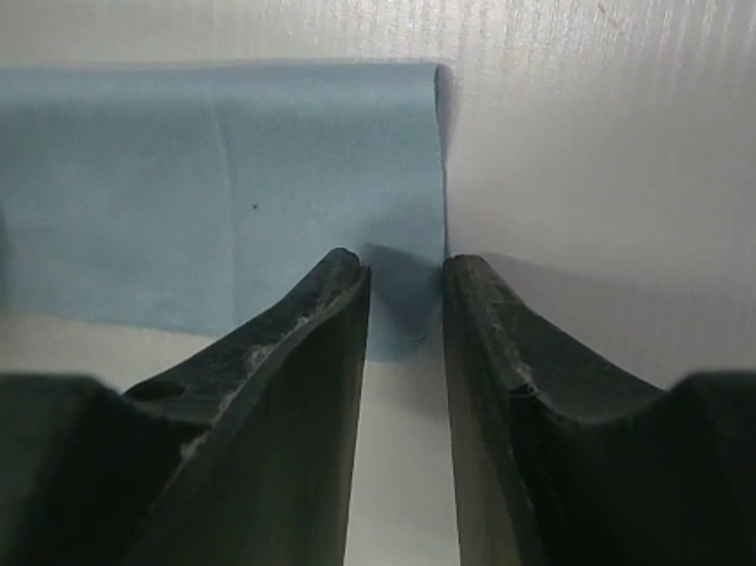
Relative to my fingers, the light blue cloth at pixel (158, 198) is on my left.
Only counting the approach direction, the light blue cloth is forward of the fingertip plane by 2.5 centimetres.
